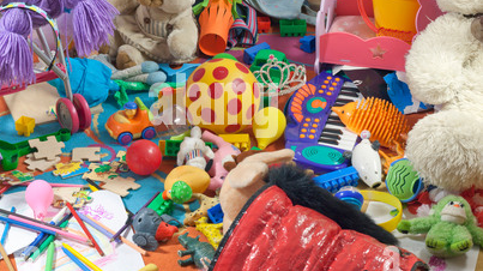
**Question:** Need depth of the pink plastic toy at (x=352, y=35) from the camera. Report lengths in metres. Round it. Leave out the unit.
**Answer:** 2.1

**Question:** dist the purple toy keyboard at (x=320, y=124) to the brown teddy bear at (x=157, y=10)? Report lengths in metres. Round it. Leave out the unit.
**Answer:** 0.5

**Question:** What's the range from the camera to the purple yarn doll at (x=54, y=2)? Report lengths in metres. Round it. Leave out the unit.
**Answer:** 1.8

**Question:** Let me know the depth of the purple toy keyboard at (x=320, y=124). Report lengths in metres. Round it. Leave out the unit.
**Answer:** 2.0

